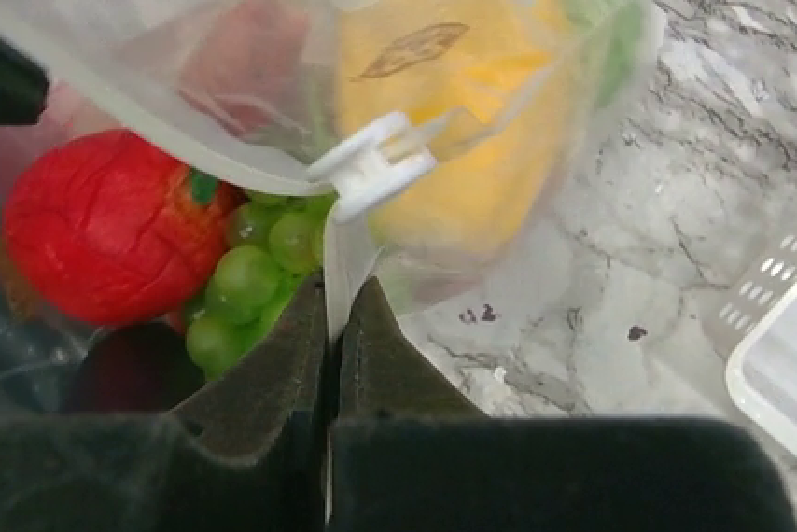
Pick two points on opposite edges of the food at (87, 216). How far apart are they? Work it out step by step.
True size ≈ 6.3 cm
Endpoints: (19, 179), (204, 281)
Apparent size = sqrt((204 - 19)^2 + (281 - 179)^2) = 211 px
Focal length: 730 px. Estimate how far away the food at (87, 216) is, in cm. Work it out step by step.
Depth = focal length * true size / apparent size = 730 * 6.3 / 211 = 21.8 cm
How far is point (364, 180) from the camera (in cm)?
15.0
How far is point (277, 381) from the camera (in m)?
0.087
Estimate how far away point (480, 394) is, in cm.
41.0
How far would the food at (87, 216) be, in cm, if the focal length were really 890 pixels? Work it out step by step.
Depth = focal length * true size / apparent size = 890 * 6.3 / 211 = 26.6 cm
